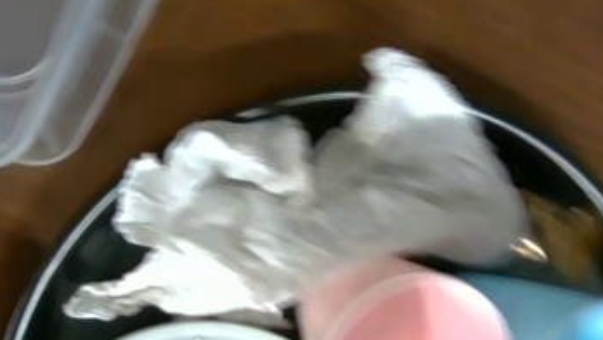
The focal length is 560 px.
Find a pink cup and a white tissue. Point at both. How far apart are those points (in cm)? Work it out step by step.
Pink cup: pixel (402, 330), depth ≈ 21.7 cm
White tissue: pixel (257, 210), depth ≈ 24.9 cm
Offset in the image plane ≈ 7.3 cm
Depth offset = 24.9 - 21.7 = 3.2 cm
Straight-line distance = sqrt(offset in the image plane^2 + depth offset^2) = sqrt(7.3^2 + 3.2^2) = 8.0 cm
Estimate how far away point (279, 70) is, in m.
0.27
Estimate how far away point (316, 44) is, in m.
0.27
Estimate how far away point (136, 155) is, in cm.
27.1
